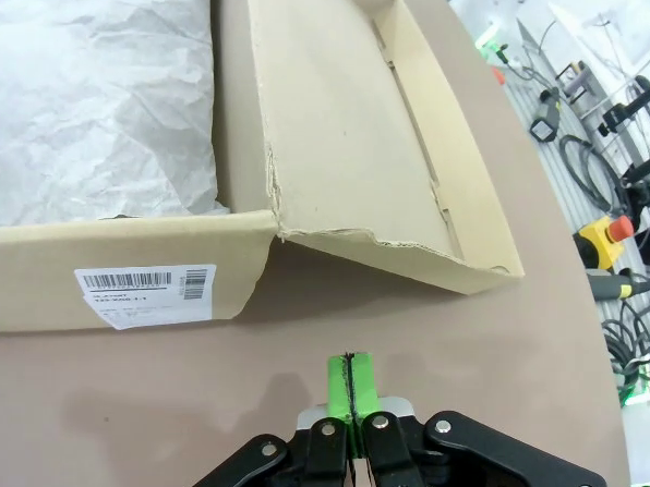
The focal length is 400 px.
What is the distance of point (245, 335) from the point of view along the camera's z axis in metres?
0.222

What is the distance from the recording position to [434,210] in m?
0.295

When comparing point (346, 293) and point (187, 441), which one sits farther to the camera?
point (346, 293)

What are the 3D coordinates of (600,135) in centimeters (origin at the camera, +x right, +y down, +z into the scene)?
(69.9, -28.1, 81.1)

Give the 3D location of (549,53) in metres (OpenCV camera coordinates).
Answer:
(0.668, -0.573, 0.958)

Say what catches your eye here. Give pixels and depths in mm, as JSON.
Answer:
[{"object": "box wall", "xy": [38, 255], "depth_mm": 99}, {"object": "lid", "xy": [344, 119], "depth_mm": 202}, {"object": "barcode label", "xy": [142, 294], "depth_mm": 139}]

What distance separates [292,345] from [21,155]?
176mm

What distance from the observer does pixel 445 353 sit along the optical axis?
0.867ft

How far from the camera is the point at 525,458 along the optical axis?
0.072 m

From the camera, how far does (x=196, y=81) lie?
206mm

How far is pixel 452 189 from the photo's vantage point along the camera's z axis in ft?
1.025

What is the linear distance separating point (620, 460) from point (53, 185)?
50.4cm

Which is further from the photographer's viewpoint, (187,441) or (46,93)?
(187,441)

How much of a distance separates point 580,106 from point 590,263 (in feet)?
1.724

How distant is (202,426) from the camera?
192 millimetres

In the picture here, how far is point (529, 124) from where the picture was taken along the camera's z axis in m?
0.696

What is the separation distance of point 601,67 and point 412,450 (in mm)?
1188

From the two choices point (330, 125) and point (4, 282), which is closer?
point (4, 282)
